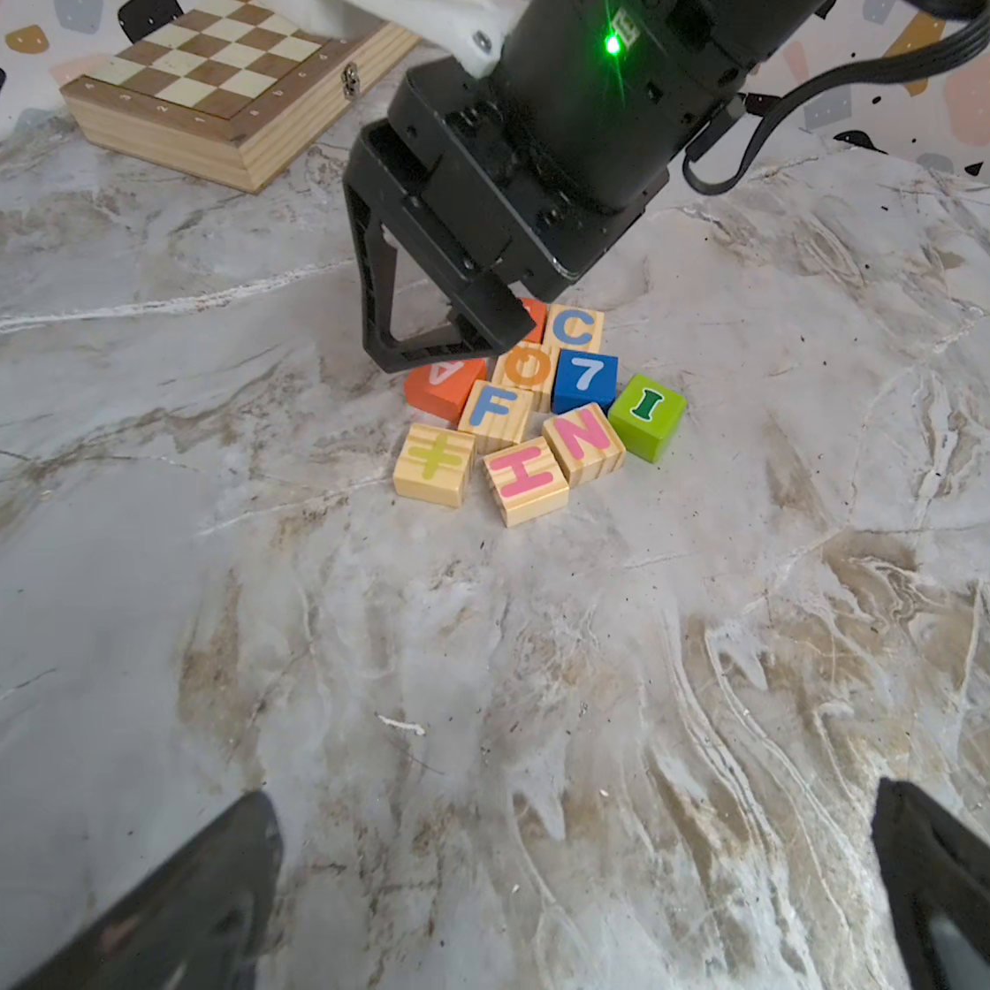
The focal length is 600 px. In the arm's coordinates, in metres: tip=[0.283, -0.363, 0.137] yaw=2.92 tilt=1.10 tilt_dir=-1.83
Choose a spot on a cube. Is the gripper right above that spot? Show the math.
Cube: at (583, 439)
Going straight down, the gripper lands at: (553, 884)
Error right in the picture ≈ 0.010 m
Error up in the picture ≈ 0.161 m
Picture right, in the arm's axes = (cos(yaw), sin(yaw)) = (cos(2.92), sin(2.92)) = (-0.976, 0.220)
Picture up, in the arm's axes = (-sin(yaw), cos(yaw)) = (-0.220, -0.976)
Move = error right × picture right + error up × picture up = 0.010 × (-0.976, 0.220) + 0.161 × (-0.220, -0.976) = (-0.045, -0.155) m
Goal = tip + move = (0.283, -0.363) + (-0.045, -0.155) = (0.238, -0.518) m
Distance to move = √((-0.045)² + (-0.155)²) = 0.161 m
Lined up (within 0.02 m)? 0.161 ≥ 0.02, so no
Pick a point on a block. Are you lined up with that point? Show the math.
Block: at (648, 409)
Going straight down, the gripper lands at: (553, 884)
Error right in the picture ≈ 0.040 m
Error up in the picture ≈ 0.175 m
Picture right, in the arm's axes = (cos(yaw), sin(yaw)) = (cos(2.92), sin(2.92)) = (-0.976, 0.220)
Picture up, in the arm's axes = (-sin(yaw), cos(yaw)) = (-0.220, -0.976)
Move = error right × picture right + error up × picture up = 0.040 × (-0.976, 0.220) + 0.175 × (-0.220, -0.976) = (-0.078, -0.162) m
Goal = tip + move = (0.283, -0.363) + (-0.078, -0.162) = (0.205, -0.525) m
Distance to move = √((-0.078)² + (-0.162)²) = 0.180 m
Lined up (within 0.02 m)? 0.180 ≥ 0.02, so no
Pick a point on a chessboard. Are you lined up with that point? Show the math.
Chessboard: at (224, 93)
Going straight down, the gripper lands at: (553, 884)
Error right in the picture ≈ -0.215 m
Error up in the picture ≈ 0.385 m
Picture right, in the arm's axes = (cos(yaw), sin(yaw)) = (cos(2.92), sin(2.92)) = (-0.976, 0.220)
Picture up, in the arm's axes = (-sin(yaw), cos(yaw)) = (-0.220, -0.976)
Move = error right × picture right + error up × picture up = -0.215 × (-0.976, 0.220) + 0.385 × (-0.220, -0.976) = (0.125, -0.423) m
Goal = tip + move = (0.283, -0.363) + (0.125, -0.423) = (0.408, -0.786) m
Distance to move = √(0.125² + (-0.423)²) = 0.441 m
Lined up (within 0.02 m)? 0.441 ≥ 0.02, so no
